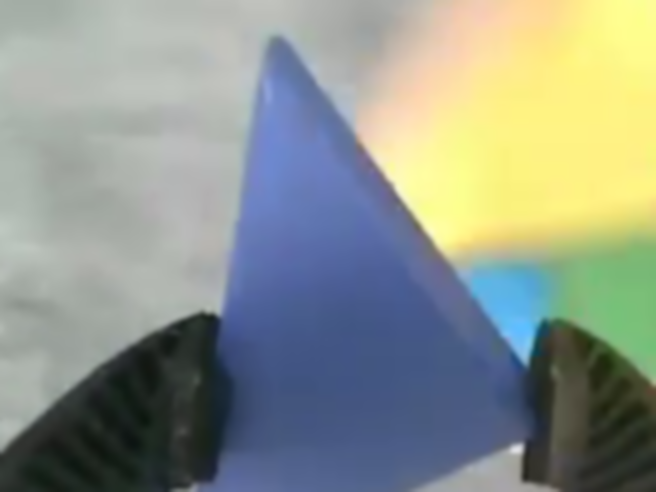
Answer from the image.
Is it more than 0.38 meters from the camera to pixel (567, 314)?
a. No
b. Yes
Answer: a
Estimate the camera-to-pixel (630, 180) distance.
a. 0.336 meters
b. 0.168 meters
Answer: b
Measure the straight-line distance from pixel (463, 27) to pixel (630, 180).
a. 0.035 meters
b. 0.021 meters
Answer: a
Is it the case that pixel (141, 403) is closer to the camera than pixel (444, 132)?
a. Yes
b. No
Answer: a
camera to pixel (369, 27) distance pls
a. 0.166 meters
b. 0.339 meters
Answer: a
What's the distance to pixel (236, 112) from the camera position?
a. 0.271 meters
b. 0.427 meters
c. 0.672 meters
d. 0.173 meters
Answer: d
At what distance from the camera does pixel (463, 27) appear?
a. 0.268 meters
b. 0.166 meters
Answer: b
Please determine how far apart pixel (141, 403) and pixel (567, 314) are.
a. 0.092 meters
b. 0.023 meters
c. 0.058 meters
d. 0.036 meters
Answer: a
